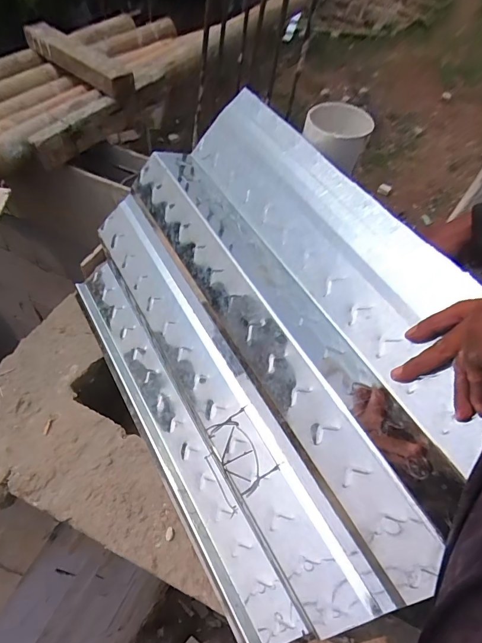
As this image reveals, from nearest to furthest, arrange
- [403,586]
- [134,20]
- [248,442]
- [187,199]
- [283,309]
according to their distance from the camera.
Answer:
[403,586] → [248,442] → [283,309] → [187,199] → [134,20]

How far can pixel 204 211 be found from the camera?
0.53 metres

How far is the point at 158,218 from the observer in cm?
55.2

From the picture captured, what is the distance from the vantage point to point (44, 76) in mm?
1007

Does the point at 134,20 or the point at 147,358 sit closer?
the point at 147,358

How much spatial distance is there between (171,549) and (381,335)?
1.120 ft

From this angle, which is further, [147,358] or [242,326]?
[147,358]

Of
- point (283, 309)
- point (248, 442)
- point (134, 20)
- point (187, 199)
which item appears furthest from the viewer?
point (134, 20)

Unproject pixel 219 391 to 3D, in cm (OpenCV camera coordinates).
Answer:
(-2.5, 8.2, 42.1)

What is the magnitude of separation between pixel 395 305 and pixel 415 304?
16 mm

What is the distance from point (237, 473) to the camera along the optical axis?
14.84 inches

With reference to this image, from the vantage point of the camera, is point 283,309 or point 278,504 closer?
point 278,504

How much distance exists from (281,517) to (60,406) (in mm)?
358

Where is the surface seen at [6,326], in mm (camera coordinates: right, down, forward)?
(-1076, 31, 1667)

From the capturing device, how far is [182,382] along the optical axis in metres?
0.45

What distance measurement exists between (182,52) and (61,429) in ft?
3.34

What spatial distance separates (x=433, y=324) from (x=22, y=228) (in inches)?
44.08

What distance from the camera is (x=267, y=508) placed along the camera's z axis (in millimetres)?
351

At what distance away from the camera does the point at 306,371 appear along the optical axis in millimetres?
376

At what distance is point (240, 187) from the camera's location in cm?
54.4

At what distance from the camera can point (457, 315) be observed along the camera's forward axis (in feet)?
1.16

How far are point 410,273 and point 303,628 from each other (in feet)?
1.20

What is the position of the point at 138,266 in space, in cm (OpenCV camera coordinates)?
(-14.4, -6.7, 54.3)
